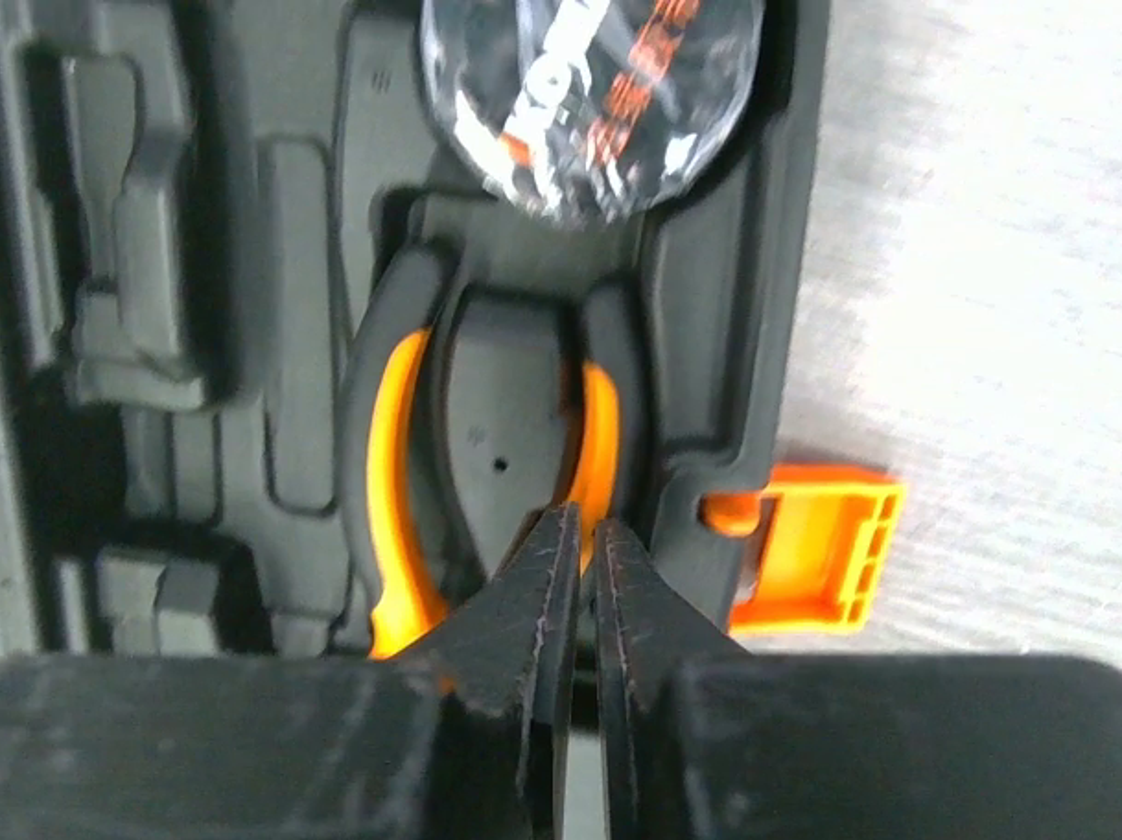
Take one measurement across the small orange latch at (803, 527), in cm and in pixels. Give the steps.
True size ≈ 3.8 cm
Opposite edges: (802, 464), (805, 630)
Apparent size = √((805 - 802)² + (630 - 464)²) = 166 px
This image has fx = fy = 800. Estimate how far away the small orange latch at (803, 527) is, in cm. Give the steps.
Depth = focal length · true size / apparent size = 800 · 3.8 / 166 = 18.3 cm
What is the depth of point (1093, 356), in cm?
16.3
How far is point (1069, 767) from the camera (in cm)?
3.2
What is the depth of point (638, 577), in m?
0.11
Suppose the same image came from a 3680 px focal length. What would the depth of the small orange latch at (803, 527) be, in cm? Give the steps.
Depth = focal length · true size / apparent size = 3680 · 3.8 / 166 = 84.2 cm
